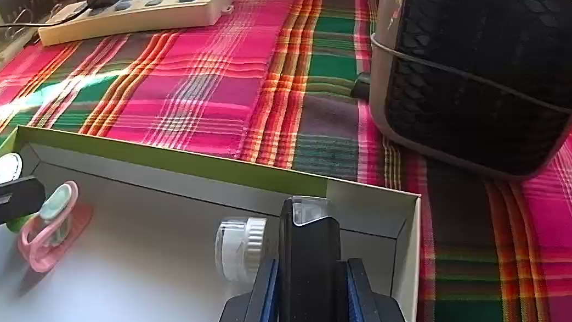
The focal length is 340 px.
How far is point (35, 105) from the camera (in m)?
0.228
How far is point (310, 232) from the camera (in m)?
0.112
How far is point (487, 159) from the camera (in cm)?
16.2
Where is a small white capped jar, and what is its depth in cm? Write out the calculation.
Location: (242, 246)
Opposite edges: (236, 283), (242, 219)
Size in pixels = √((242 - 236)² + (283 - 219)²) = 64 px
True size ≈ 2.5 cm
Distance = focal length × true size / size in pixels = 340 × 2.5 / 64 = 13.3 cm
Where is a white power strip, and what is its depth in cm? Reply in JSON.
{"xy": [135, 13], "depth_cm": 28.4}
